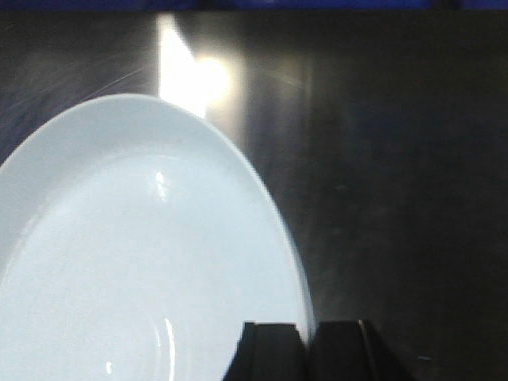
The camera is 0.27 metres above the table.
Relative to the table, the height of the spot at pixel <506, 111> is 0.00 metres.
